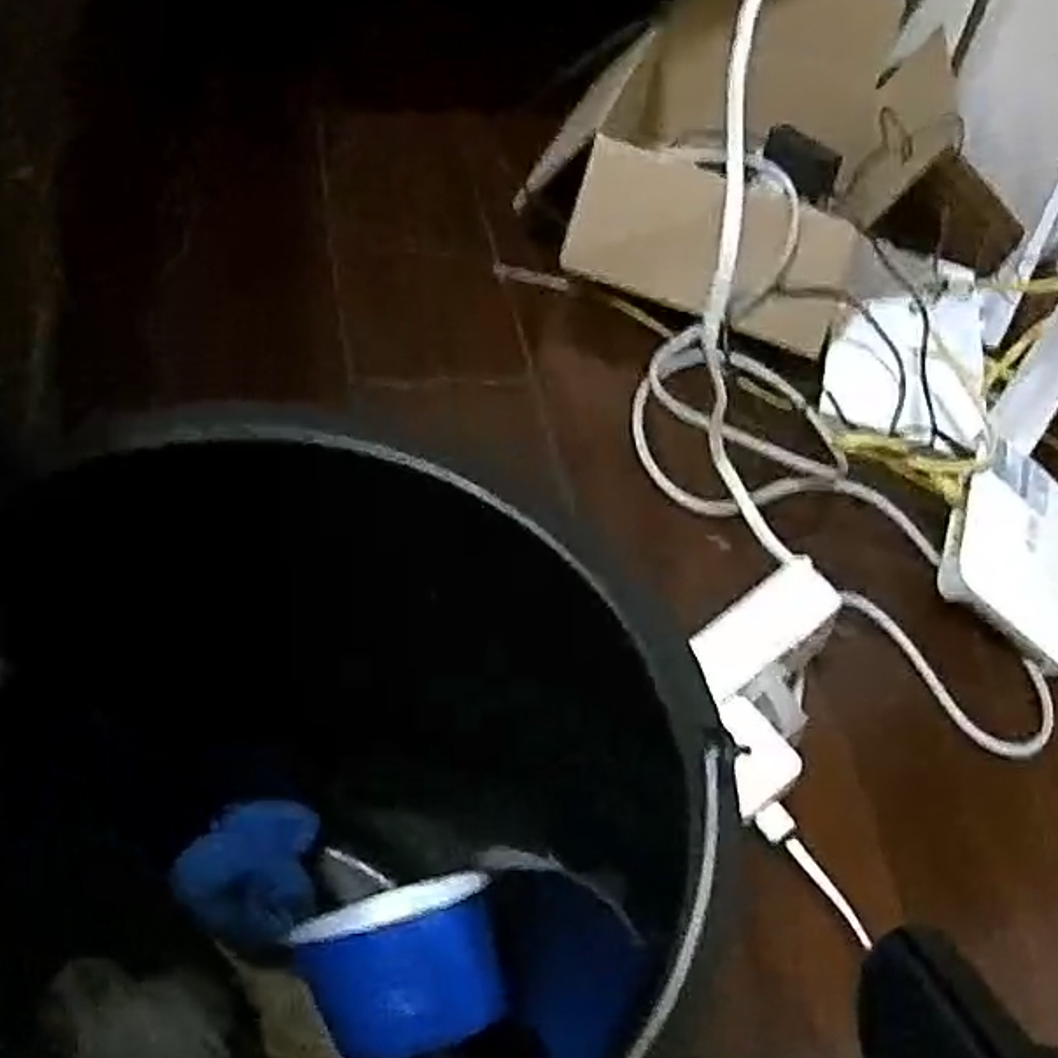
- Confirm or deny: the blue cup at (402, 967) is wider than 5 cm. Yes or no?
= yes
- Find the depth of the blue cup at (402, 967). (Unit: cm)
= 37.0
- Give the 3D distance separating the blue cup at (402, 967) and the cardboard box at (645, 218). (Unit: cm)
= 52.1
